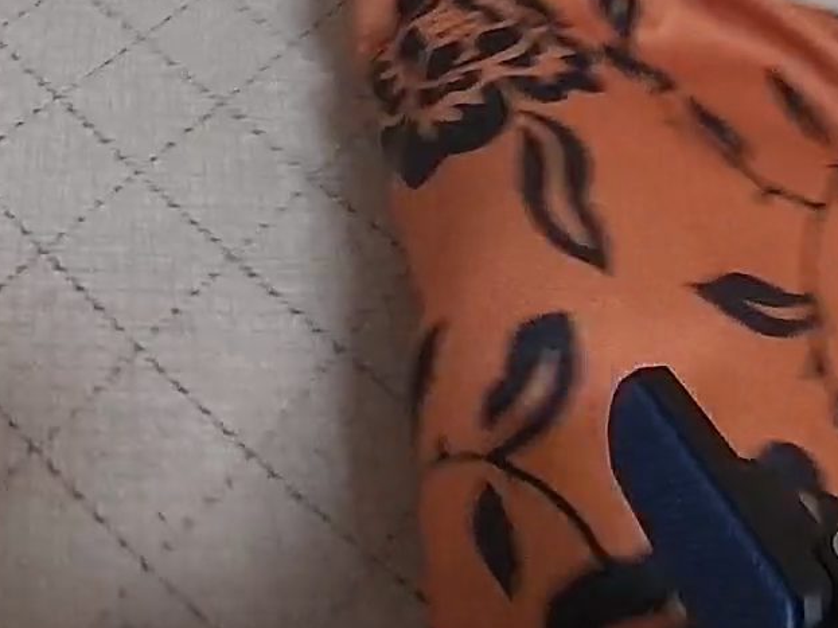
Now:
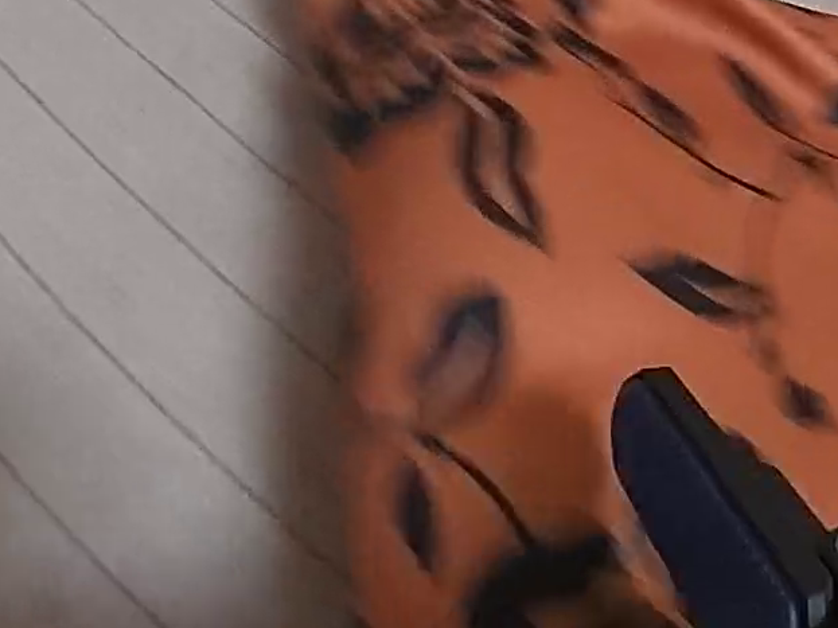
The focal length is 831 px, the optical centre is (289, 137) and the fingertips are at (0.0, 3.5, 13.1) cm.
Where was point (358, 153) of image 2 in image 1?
[418, 178]
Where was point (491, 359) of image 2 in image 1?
[562, 382]
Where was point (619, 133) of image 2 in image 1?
[672, 151]
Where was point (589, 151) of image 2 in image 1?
[645, 170]
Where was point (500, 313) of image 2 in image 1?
[568, 336]
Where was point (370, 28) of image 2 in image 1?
[422, 49]
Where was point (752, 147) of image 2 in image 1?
[797, 159]
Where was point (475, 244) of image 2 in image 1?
[540, 268]
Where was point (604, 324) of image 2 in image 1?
[668, 344]
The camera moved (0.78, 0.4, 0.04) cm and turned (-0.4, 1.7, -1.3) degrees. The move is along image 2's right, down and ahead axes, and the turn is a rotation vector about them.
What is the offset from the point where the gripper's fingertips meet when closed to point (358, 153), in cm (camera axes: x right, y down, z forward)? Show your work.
In image 1: (418, 178)
Lens distortion: small
Corrected for the turn = (418, 178) rotated by (0.4, -1.7, 1.3) degrees = (392, 175)
Disparity in x = 392 − 358 = 34 px
Pixels from centre = 392 − 289 = 103 px
Depth = (focal length × move right − pixels from centre × move ahead) ÷ disparity = (831 × 0.78 − 103 × 0.04) ÷ 34 = (648.18 − 4.12) ÷ 34 = 644.06 ÷ 34 = 18.9 cm
Right of the camera = (x − centre x) × depth ÷ focal length = (358 − 289) × 18.9 ÷ 831 = 1.6 cm
Down from the camera = (y − centre y) × depth ÷ focal length = (153 − 137) × 18.9 ÷ 831 = 0.4 cm
Offset = (right, down, depth) − fingertips = (1.6, 0.4, 18.9) − (0.0, 3.5, 13.1) = (1.6, -3.1, 5.8) cm
Between the fingers? no
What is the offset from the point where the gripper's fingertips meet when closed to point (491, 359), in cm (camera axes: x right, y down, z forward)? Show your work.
In image 1: (562, 382)
Lens distortion: too large to triangulate
Depth ≈ 14.1 cm
Right of the camera ≈ 3.6 cm
Down from the camera ≈ 4.0 cm
Offset = (right, down, depth) − fingertips = (3.6, 4.0, 14.1) − (0.0, 3.5, 13.1) = (3.6, 0.5, 1.0) cm
Between the fingers? maybe
